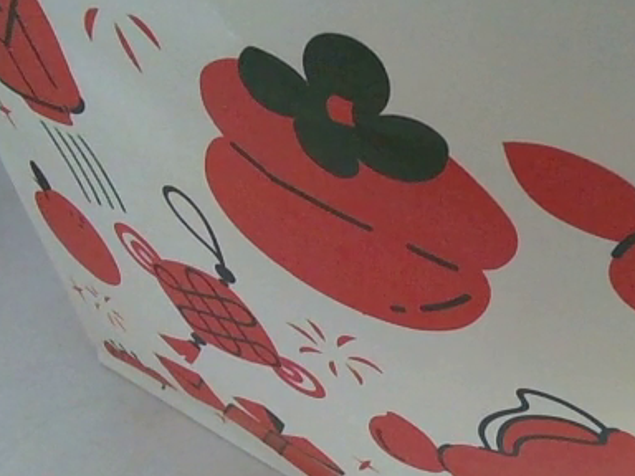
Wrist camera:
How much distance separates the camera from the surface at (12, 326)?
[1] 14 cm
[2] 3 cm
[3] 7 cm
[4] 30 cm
[4] 30 cm

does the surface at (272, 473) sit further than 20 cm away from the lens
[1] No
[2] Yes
[2] Yes

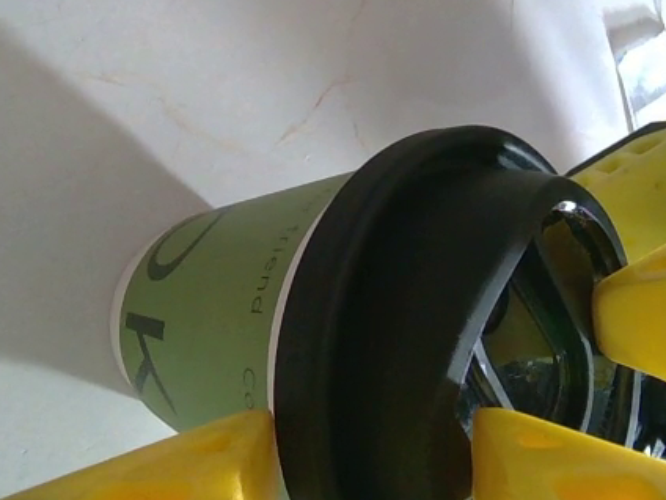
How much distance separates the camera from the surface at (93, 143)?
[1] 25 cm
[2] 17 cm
[2] 17 cm

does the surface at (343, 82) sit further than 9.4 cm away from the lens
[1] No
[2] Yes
[2] Yes

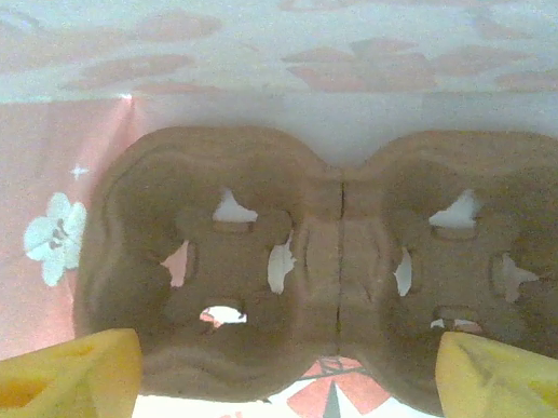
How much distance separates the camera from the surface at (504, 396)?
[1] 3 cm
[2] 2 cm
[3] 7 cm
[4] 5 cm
[3] 7 cm

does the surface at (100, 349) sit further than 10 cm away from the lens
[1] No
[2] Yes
[1] No

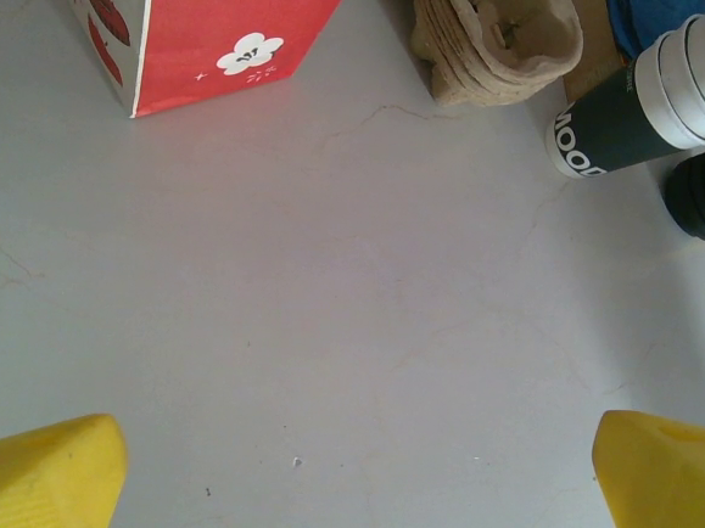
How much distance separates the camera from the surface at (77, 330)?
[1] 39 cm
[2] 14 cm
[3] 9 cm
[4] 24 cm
[4] 24 cm

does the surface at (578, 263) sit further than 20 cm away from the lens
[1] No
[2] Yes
[2] Yes

